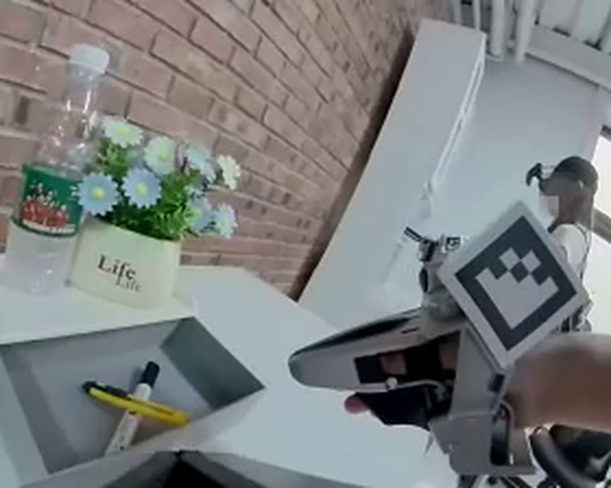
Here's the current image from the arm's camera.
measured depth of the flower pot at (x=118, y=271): 28.3 centimeters
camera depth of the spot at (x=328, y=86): 102.3 centimeters
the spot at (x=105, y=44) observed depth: 39.6 centimeters
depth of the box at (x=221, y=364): 34.3 centimeters
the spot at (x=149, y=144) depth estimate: 27.4 centimeters
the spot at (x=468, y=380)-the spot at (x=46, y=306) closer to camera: the spot at (x=468, y=380)
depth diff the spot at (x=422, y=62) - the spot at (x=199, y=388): 100.0 centimeters
